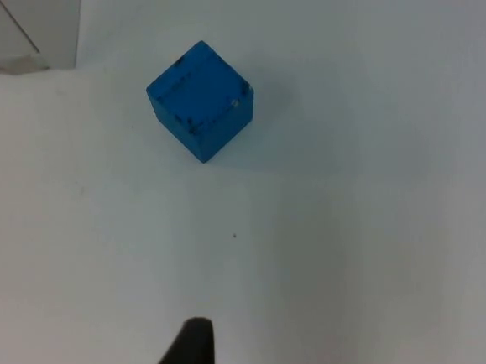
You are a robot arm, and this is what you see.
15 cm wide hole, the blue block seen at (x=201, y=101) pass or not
Yes
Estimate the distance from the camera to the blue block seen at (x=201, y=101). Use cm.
Roughly 32.1 cm from the viewpoint.
